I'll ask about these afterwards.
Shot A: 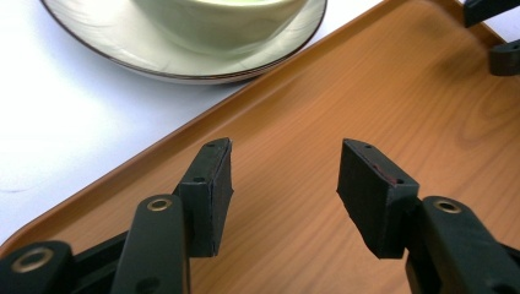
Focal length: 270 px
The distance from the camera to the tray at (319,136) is 8.5 in.
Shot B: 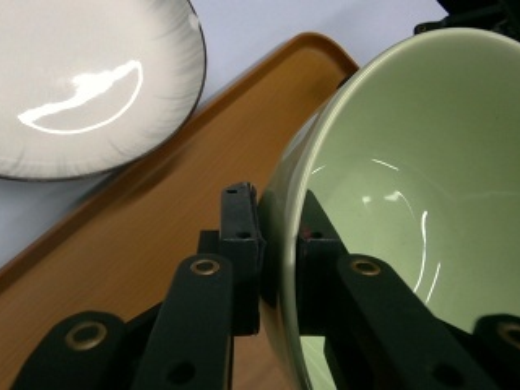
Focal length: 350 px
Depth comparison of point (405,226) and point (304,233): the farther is point (405,226).
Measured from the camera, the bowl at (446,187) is 7.6 in away.
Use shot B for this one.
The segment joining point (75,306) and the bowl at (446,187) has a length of 8.6 in.
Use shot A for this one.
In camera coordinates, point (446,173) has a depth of 8.5 in.
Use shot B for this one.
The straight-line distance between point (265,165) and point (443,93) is 6.7 in.
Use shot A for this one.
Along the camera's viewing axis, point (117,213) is 6.3 in out.
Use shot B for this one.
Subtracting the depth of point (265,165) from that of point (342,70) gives 2.3 in.
